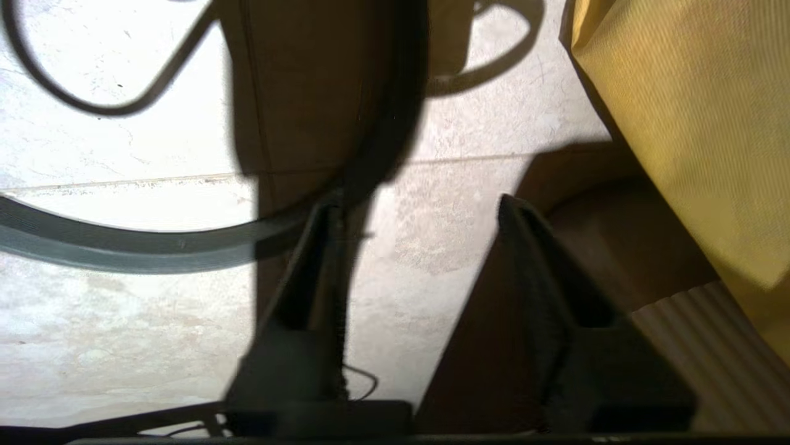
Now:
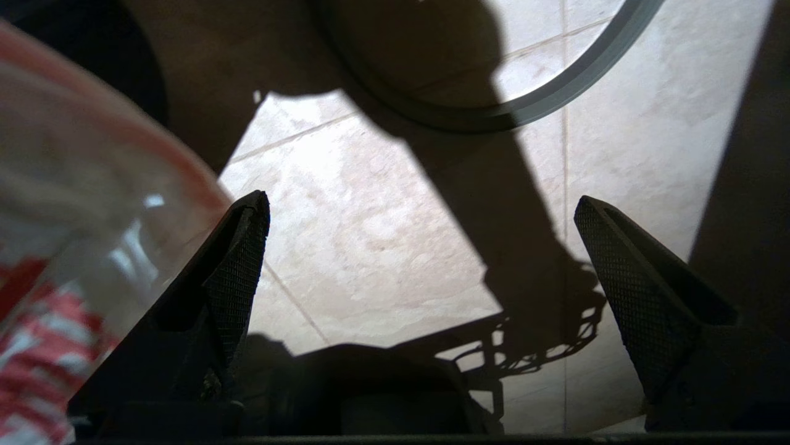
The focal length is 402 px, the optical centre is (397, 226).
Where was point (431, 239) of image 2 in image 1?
[104, 338]
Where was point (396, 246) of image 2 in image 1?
[46, 341]
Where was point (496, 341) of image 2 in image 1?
[220, 421]
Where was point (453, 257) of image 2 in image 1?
[145, 354]
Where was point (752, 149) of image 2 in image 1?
[494, 299]
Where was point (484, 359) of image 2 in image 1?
[208, 434]
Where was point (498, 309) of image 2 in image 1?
[220, 397]
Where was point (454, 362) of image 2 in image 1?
[168, 436]
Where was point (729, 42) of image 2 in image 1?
[471, 216]
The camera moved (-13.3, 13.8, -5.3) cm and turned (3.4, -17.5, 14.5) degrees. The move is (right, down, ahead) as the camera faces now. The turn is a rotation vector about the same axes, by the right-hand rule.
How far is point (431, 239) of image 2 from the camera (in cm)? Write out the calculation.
Same point in image 1: (104, 338)
Lens distortion: small
With the camera's turn undone = (104, 338) rotated by (-3.4, 17.5, -14.5) degrees = (290, 394)
Parallax in y = 394 - 239 = 155 px
Pixels from centre = 394 - 226 = 168 px
Depth = (focal length * move down - pixels from centre * move ahead) / parallax = (402 * 13.8 - 168 * (-5.3)) / 155 = (5547.6 - (-890.4)) / 155 = 6438 / 155 = 41.5 cm
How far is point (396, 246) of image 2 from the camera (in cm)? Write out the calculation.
Same point in image 1: (46, 341)
Lens distortion: small
With the camera's turn undone = (46, 341) rotated by (-3.4, 17.5, -14.5) degrees = (249, 403)
Parallax in y = 403 - 246 = 157 px
Pixels from centre = 403 - 226 = 177 px
Depth = (focal length * move down - pixels from centre * move ahead) / parallax = (402 * 13.8 - 177 * (-5.3)) / 157 = (5547.6 - (-938.1)) / 157 = 6485.7 / 157 = 41.3 cm
